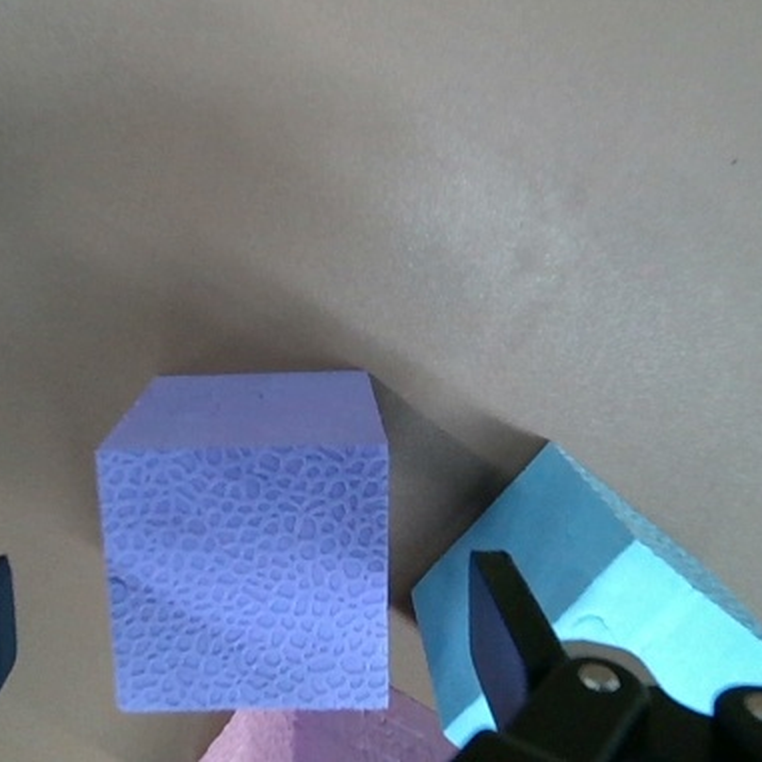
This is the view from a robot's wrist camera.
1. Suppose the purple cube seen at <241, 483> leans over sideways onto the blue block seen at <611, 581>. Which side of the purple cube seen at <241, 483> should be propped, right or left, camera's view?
right
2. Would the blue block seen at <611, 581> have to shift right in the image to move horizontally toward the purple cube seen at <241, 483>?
no
